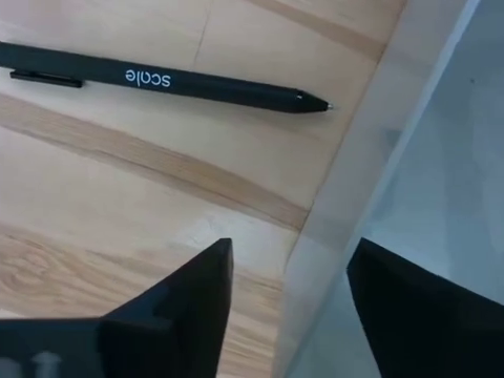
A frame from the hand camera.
- What is the depth gap between the gripper fingertips and the pen at 46,66, along the approach direction only? Answer in millimetres. Roughly is fine.
- 57 millimetres more.
- How far do I shift left or right to line up with the pen at 46,66? Answer in millimetres. Roughly is fine.
- From here, 100 millimetres to the left.
- Tell me whether the hand should shift up or down, as the wrist camera sees it, to point at the pen at 46,66.
- Up, toward the pen at 46,66.
